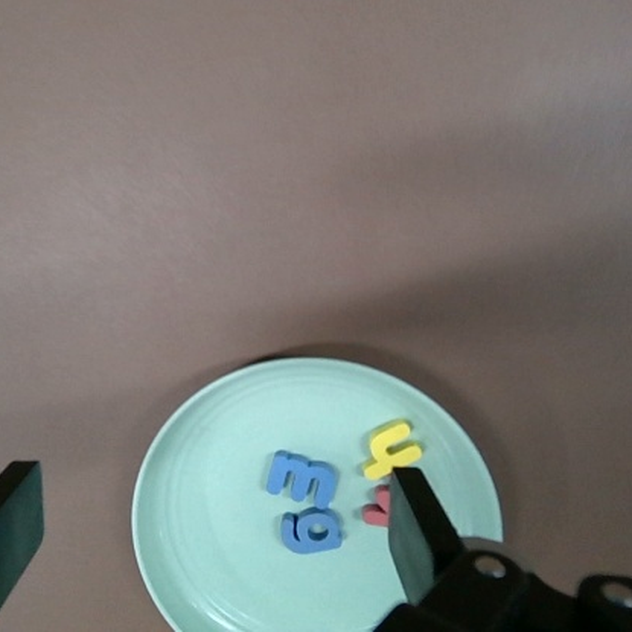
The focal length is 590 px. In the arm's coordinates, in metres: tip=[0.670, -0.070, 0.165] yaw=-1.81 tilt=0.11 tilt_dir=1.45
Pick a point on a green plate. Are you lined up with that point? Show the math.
Green plate: pixel (217, 567)
Going straight down, the gripper lands at: (264, 363)
Offset right in the image ≈ -0.033 m
Offset up in the image ≈ -0.131 m
Image right, in the arm's axes = (cos(yaw), sin(yaw)) = (cos(-1.81), sin(-1.81)) = (-0.237, -0.972)
Image up, in the arm's axes = (-sin(yaw), cos(yaw)) = (0.972, -0.237)
Move = offset right × image right + offset up × image up = -0.033 × (-0.237, -0.972) + (-0.131) × (0.972, -0.237) = (-0.120, 0.063) m
New position = tip + move = (0.670, -0.070) + (-0.120, 0.063) = (0.550, -0.007) m
Distance to move = √((-0.120)² + 0.063²) = 0.136 m
Lined up (within 0.02 m)? 0.136 ≥ 0.02, so no
